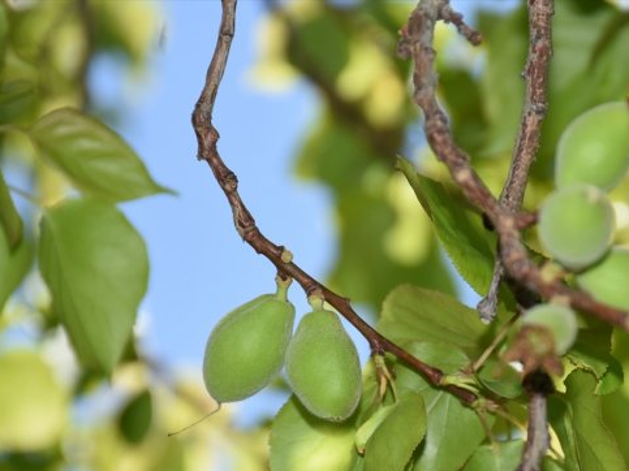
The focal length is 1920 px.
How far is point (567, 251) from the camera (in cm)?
39.8
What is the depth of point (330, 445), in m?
0.513
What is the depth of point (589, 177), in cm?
40.7
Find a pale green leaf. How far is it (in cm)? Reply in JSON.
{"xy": [94, 276], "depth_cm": 56.7}
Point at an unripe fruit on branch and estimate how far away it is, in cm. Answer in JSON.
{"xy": [323, 366], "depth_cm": 47.3}
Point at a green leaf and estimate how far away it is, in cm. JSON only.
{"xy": [601, 466], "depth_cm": 47.7}
